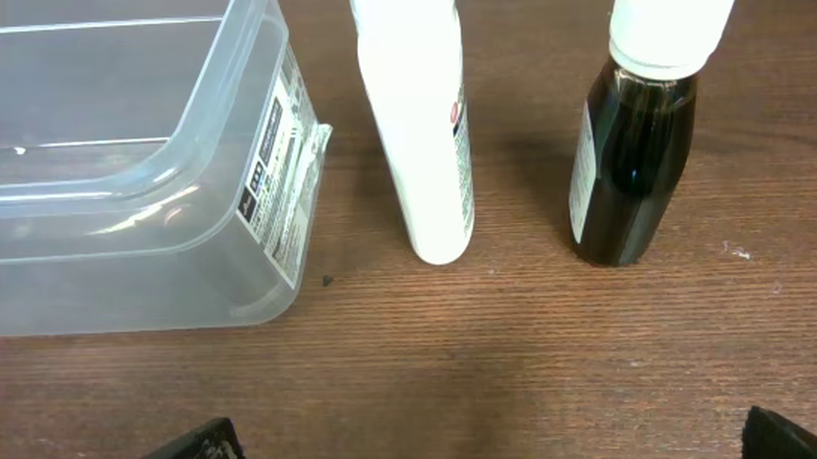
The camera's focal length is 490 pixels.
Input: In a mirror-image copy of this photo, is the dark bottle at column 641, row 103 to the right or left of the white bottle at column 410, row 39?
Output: left
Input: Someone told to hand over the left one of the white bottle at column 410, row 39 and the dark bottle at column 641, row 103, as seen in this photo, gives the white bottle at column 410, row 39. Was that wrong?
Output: no
